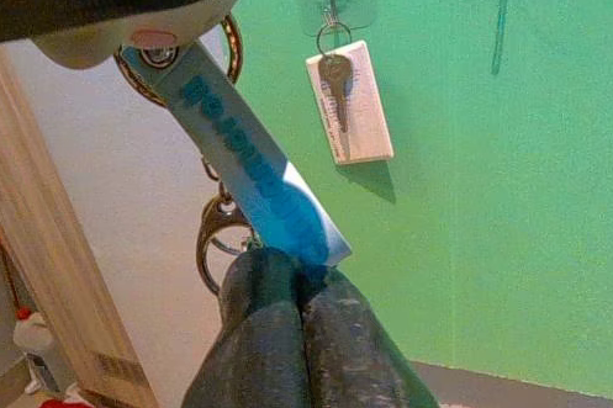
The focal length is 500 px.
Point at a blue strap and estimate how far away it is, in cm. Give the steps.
Pixel: (233, 141)
Endpoints: (215, 167), (265, 129)
Apparent span = sqrt((265 - 215)^2 + (167 - 129)^2) = 63 px
Actual span: about 1.3 cm
Distance = focal length * actual span / apparent span = 500 * 1.3 / 63 = 10.3 cm
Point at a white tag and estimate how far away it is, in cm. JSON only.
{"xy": [349, 97], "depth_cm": 33.4}
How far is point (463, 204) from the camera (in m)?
0.34
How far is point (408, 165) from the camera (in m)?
0.34
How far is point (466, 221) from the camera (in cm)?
34.4
